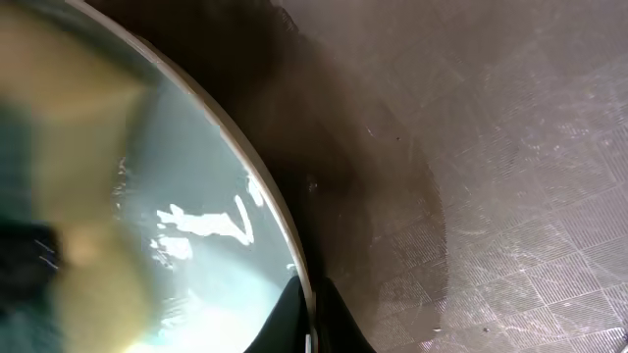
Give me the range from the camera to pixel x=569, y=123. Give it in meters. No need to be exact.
~0.07 m

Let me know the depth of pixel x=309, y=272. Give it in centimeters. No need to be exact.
~10 cm

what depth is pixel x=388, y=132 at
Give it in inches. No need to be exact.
~3 in

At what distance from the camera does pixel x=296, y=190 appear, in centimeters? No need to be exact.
~9 cm

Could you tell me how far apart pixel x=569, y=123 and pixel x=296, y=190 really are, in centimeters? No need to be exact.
~6 cm

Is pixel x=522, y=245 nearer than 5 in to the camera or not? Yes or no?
yes

